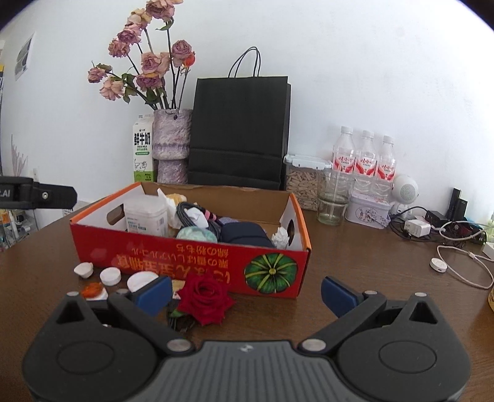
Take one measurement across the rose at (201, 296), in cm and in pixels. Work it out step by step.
True span ≈ 5.0 cm
Edge pixels: (184, 285), (225, 311)
Span in the image = sqrt((225 - 184)^2 + (311 - 285)^2) = 49 px
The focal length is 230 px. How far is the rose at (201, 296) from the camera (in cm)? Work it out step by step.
Depth = focal length * true span / span in the image = 230 * 5.0 / 49 = 23.5 cm
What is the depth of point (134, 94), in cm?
53.0
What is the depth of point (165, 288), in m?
0.115
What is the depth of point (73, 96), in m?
0.769
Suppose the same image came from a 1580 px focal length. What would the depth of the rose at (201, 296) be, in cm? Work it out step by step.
Depth = focal length * true span / span in the image = 1580 * 5.0 / 49 = 161.2 cm
